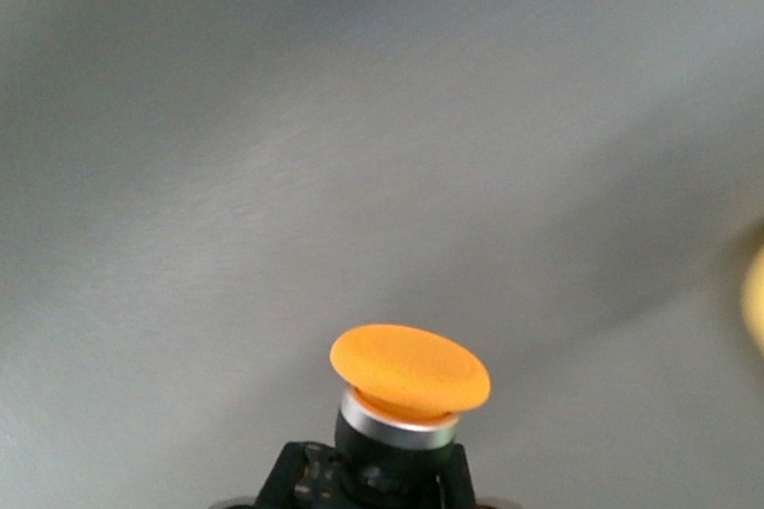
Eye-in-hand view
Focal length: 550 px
Measure longest side of the yellow-capped button at (412, 374). 4 centimeters end to end.
How far is the yellow-capped button at (412, 374) from where the picture was taken? The yellow-capped button at (412, 374) sits about 12 centimeters away.
